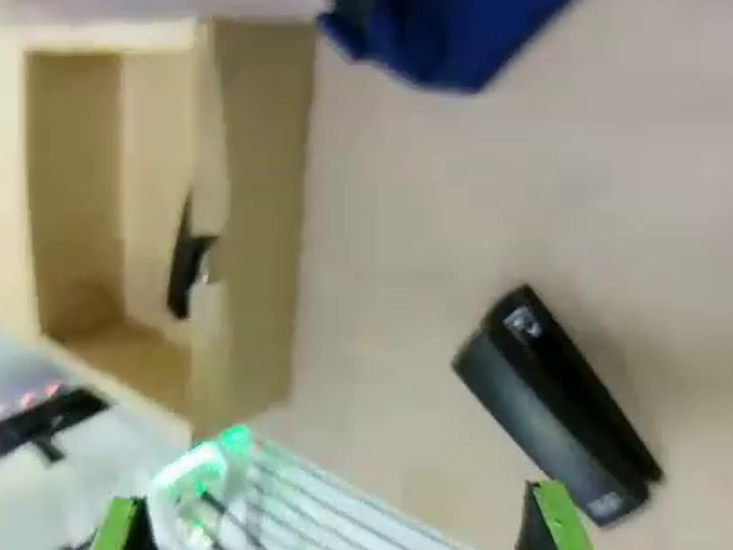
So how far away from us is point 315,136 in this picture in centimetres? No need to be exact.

37

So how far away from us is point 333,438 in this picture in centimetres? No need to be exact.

42

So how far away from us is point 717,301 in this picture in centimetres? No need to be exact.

27

